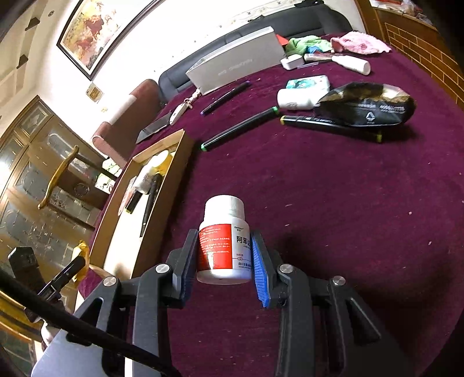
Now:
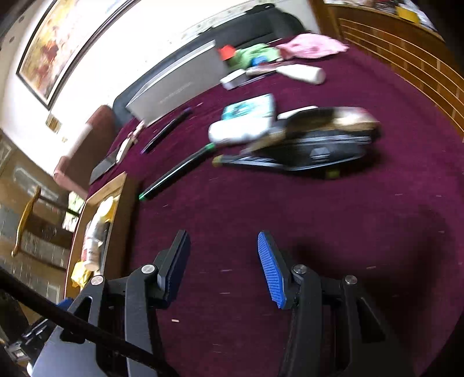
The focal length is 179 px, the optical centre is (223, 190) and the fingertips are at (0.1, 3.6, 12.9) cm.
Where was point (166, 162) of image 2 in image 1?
[226, 121]
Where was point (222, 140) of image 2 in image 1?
[286, 104]
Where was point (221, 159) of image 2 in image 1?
[286, 118]
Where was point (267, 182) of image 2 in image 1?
[323, 140]
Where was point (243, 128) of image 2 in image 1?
[305, 96]
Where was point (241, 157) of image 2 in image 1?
[303, 118]
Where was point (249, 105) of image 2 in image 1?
[309, 81]
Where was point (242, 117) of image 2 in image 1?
[304, 89]
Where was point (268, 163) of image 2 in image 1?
[326, 123]
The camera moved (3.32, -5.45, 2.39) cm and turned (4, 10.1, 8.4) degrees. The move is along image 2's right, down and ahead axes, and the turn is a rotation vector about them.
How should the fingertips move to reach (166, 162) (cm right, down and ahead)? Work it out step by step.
Same point in image 1: (226, 121)
Lens distortion: too large to triangulate
Estimated depth ~ 31.0 cm
Right of the camera ~ -10.3 cm
Down from the camera ~ -5.1 cm
Offset = (right, down, depth) - fingertips = (-10.3, -5.1, 31.0) - (0.1, 3.6, 12.9) = (-10.4, -8.7, 18.1) cm
Between the fingers? no
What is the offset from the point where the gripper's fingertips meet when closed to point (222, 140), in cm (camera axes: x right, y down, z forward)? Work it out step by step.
Same point in image 1: (286, 104)
Lens distortion: too large to triangulate
Estimated depth ~ 22.5 cm
Right of the camera ~ -0.1 cm
Down from the camera ~ -6.5 cm
Offset = (right, down, depth) - fingertips = (-0.1, -6.5, 22.5) - (0.1, 3.6, 12.9) = (-0.2, -10.1, 9.6) cm
Between the fingers? no
